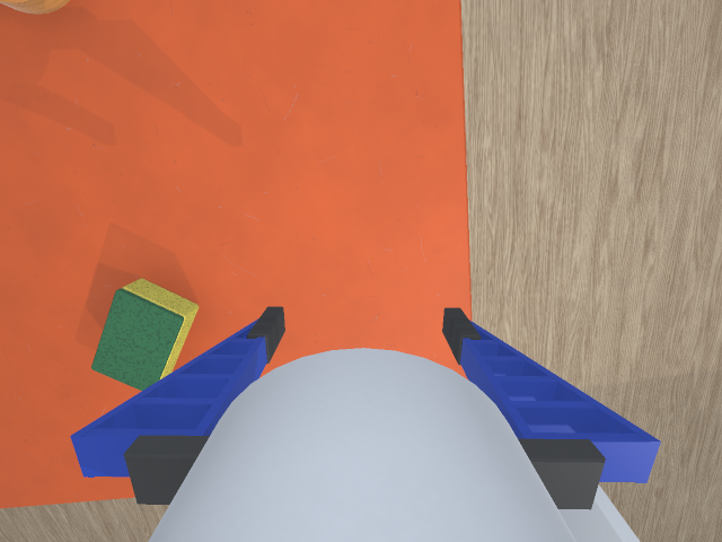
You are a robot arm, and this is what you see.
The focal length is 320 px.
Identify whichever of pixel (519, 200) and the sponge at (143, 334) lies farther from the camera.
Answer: pixel (519, 200)
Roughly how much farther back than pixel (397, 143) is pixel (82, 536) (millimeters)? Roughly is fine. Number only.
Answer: 1365
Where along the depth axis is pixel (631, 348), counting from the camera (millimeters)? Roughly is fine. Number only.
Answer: 1222
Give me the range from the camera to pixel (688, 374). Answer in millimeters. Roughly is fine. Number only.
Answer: 1251
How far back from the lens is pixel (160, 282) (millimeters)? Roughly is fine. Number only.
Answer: 299
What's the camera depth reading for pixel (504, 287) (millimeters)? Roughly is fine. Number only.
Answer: 1158
